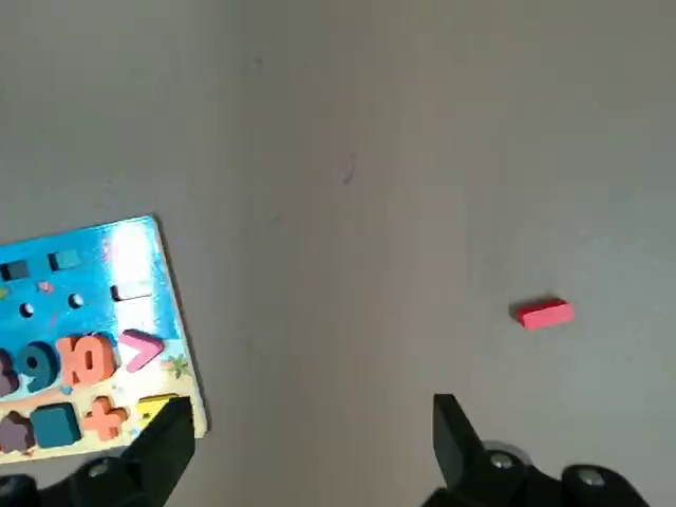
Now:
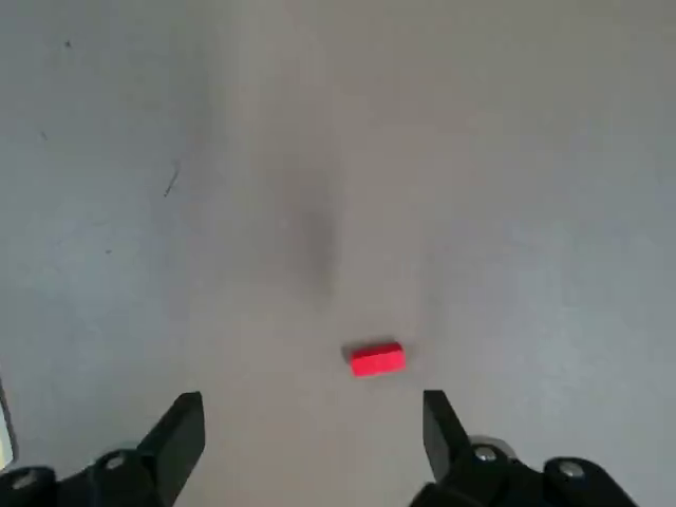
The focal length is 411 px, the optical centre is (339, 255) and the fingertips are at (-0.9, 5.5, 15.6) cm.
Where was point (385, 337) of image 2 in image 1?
[549, 295]
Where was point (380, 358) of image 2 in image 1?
[548, 312]
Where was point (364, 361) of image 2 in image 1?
[533, 316]
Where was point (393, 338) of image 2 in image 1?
[556, 296]
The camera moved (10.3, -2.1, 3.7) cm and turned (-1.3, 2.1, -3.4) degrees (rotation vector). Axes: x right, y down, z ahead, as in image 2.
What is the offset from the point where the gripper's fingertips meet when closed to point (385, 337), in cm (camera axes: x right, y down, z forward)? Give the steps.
Same point in image 1: (549, 295)
Lens distortion: small
Corrected for the turn = (549, 295) rotated by (1.3, -2.1, 3.4) degrees = (528, 297)
Parallax in x = 528 − 385 = 143 px
Pixels from centre = 528 − 339 = 189 px
Depth = (focal length × move right − pixels from centre × move ahead) / parallax = (411 × 10.3 − 189 × 3.7) / 143 = (4233.3 − 699.3) / 143 = 3534 / 143 = 24.7 cm
Right of the camera = (x − centre x) × depth / focal length = (385 − 339) × 24.7 / 411 = 2.8 cm
Down from the camera = (y − centre y) × depth / focal length = (337 − 255) × 24.7 / 411 = 4.9 cm
From the fingertips = (right, down, depth) − fingertips = (2.8, 4.9, 24.7) − (-0.9, 5.5, 15.6) = (3.7, -0.6, 9.1) cm
Between the fingers? no
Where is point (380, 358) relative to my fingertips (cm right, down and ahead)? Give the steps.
Same point in image 1: (548, 312)
Lens distortion: small
Corrected for the turn = (548, 312) rotated by (1.3, -2.1, 3.4) degrees = (525, 313)
Parallax in x = 525 − 380 = 145 px
Pixels from centre = 525 − 339 = 186 px
Depth = (focal length × move right − pixels from centre × move ahead) / parallax = (411 × 10.3 − 186 × 3.7) / 145 = (4233.3 − 688.2) / 145 = 3545.1 / 145 = 24.4 cm
Right of the camera = (x − centre x) × depth / focal length = (380 − 339) × 24.4 / 411 = 2.4 cm
Down from the camera = (y − centre y) × depth / focal length = (358 − 255) × 24.4 / 411 = 6.1 cm
From the fingertips = (right, down, depth) − fingertips = (2.4, 6.1, 24.4) − (-0.9, 5.5, 15.6) = (3.3, 0.6, 8.8) cm
Between the fingers? no
